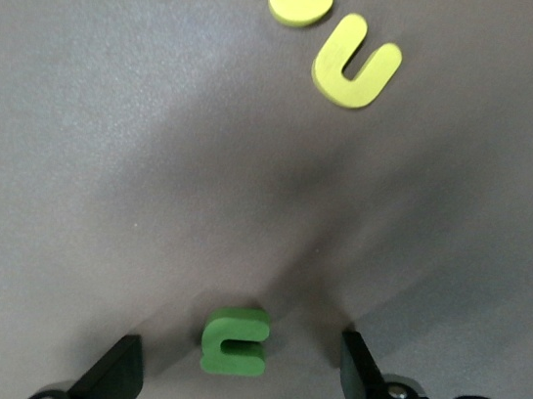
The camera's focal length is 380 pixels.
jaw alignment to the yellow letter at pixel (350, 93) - 1.5 inches right / 3.9 inches up
